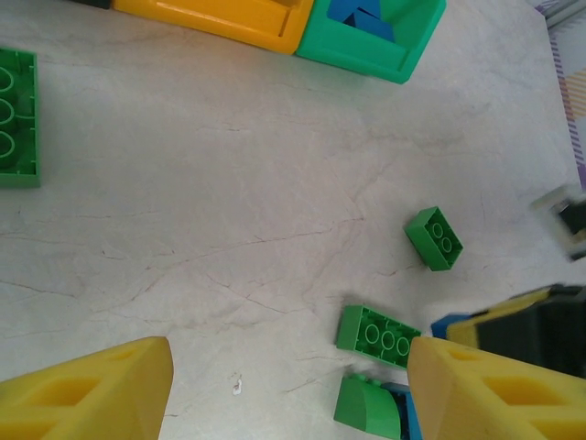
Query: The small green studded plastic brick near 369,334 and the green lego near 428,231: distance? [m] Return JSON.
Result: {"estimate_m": 0.110}
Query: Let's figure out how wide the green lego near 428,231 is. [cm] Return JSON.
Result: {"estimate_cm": 3.8}
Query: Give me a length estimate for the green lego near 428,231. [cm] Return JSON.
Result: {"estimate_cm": 5.3}
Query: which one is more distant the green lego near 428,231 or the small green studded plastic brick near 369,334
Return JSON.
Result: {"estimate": "green lego"}
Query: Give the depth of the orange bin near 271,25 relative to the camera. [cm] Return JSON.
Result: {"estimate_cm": 24.0}
